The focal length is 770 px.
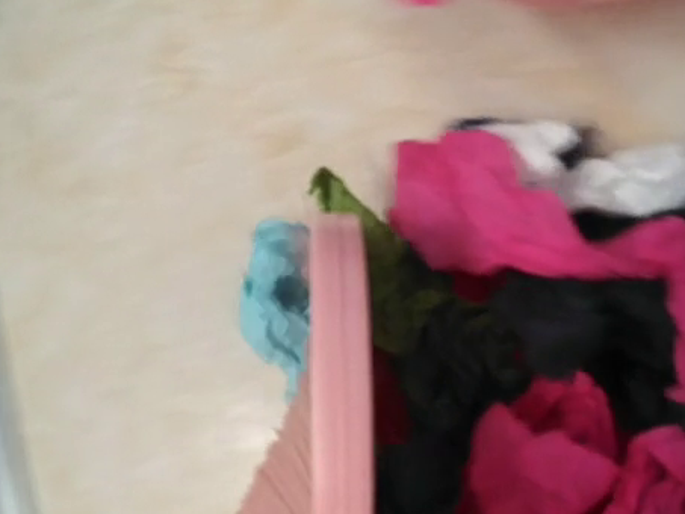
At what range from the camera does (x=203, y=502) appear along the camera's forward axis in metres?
0.227

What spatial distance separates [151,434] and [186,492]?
0.024 meters

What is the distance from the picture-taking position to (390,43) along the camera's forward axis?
27.4 centimetres

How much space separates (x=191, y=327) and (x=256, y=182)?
0.184 feet

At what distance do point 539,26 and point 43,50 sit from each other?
0.239 metres

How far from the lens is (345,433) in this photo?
0.118 metres

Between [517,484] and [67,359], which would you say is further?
[67,359]

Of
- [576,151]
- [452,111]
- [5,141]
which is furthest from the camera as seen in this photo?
[5,141]

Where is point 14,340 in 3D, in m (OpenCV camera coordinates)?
(-0.128, 0.032, 0.285)

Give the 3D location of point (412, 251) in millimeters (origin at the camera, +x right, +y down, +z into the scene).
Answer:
(17, -1, 192)

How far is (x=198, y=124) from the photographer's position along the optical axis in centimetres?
29.3

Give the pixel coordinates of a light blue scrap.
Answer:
[272, 295]

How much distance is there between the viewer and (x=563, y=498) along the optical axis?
0.513 ft

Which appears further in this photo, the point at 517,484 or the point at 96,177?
the point at 96,177

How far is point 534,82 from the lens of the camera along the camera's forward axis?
9.63 inches

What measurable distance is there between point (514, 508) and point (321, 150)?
148 mm

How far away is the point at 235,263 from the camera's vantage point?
25.9 centimetres

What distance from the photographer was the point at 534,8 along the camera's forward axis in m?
0.257
